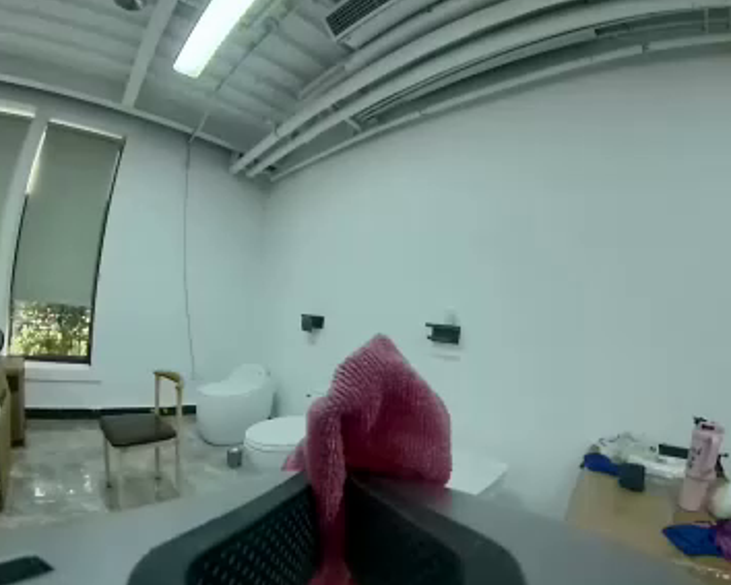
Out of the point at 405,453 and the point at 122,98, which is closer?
the point at 405,453

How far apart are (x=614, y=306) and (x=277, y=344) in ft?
8.199

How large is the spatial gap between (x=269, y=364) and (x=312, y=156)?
1964 millimetres

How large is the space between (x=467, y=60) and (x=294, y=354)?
2.376m

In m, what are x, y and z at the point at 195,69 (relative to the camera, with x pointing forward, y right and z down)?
(1.631, -1.041, -1.454)

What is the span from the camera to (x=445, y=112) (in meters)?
1.877

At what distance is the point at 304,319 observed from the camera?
239.0 cm

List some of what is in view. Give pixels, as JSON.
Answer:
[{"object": "cloth", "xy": [374, 412]}]

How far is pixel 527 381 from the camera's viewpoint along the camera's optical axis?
135.7 cm

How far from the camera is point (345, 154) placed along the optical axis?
247.3 cm

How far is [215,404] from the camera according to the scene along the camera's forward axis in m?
2.062

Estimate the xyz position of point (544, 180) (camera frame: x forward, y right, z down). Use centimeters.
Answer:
(143.5, 88.4, -56.3)

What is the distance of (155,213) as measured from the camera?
2.453m

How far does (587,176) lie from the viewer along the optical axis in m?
1.295

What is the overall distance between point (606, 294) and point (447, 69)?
1398mm

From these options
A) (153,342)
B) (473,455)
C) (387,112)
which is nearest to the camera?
(473,455)

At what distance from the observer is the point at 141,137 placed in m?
2.346

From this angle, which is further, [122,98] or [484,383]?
[122,98]
